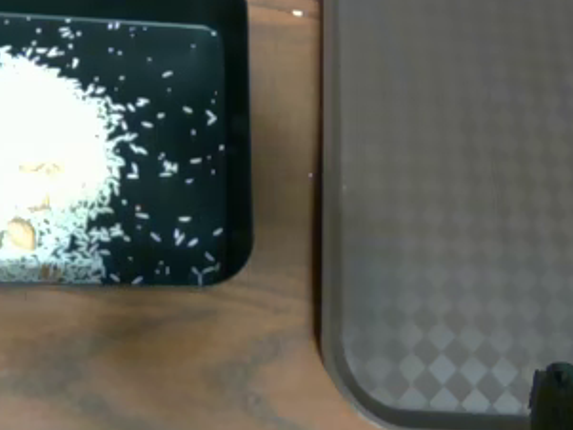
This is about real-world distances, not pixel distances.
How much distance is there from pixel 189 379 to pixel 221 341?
2.5cm

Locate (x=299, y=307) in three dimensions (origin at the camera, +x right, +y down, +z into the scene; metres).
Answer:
(0.007, 0.050, 0.341)

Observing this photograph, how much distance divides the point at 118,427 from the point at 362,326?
13.6 centimetres

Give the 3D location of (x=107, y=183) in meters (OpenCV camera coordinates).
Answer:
(-0.099, -0.017, 0.338)

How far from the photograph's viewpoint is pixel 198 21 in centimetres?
38.1

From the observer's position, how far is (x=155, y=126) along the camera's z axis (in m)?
0.356

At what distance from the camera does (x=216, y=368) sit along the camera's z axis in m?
0.322

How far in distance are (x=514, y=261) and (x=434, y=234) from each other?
0.050 meters

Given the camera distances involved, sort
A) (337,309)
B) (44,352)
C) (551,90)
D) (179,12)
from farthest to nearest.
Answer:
(551,90), (179,12), (337,309), (44,352)

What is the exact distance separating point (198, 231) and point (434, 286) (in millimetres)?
137

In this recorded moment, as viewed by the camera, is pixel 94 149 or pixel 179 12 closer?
pixel 94 149

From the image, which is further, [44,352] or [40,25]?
[40,25]

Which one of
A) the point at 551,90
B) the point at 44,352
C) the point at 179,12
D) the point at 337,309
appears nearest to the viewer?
the point at 44,352

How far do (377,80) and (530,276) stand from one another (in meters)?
0.150

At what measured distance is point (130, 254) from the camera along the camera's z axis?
32.9 centimetres

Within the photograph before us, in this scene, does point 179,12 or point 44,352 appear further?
point 179,12

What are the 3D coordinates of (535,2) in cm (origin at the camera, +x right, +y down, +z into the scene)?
(17.8, -15.2, 44.3)

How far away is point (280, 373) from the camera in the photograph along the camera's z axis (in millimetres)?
328

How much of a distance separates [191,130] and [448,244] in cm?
16.4

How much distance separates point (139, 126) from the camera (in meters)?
0.353

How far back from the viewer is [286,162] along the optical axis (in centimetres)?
36.7

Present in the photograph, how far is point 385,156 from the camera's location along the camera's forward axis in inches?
14.91

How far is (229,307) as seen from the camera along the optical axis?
0.333 meters
